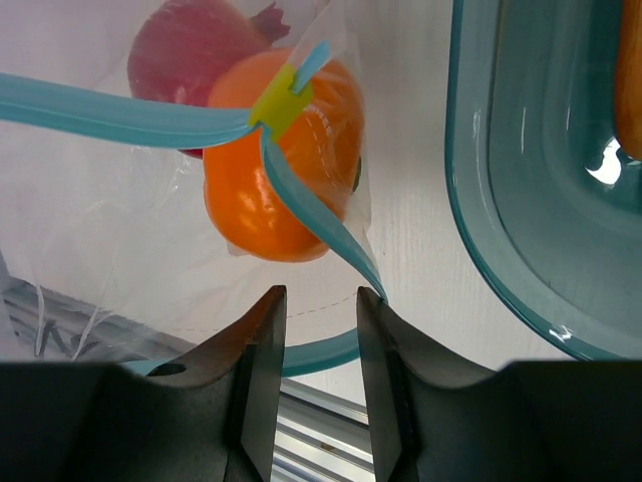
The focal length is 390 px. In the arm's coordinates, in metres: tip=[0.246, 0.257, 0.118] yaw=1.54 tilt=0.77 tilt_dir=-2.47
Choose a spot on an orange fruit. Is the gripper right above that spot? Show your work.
Orange fruit: pixel (319, 146)
Going straight down, the gripper lands at: (417, 230)
Error right in the image ~ -0.002 m
Error up in the image ~ 0.055 m
Image right, in the arm's axes = (cos(yaw), sin(yaw)) = (cos(1.54), sin(1.54)) = (0.031, 1.000)
Image up, in the arm's axes = (-sin(yaw), cos(yaw)) = (-1.000, 0.031)
Move = error right * image right + error up * image up = -0.002 * (0.031, 1.000) + 0.055 * (-1.000, 0.031) = (-0.055, 0.000) m
New position = tip + move = (0.246, 0.257) + (-0.055, 0.000) = (0.191, 0.257) m
Distance to move = sqrt((-0.055)**2 + 0.000**2) = 0.055 m
Lined up (within 0.02 m)? 0.055 >= 0.02, so no
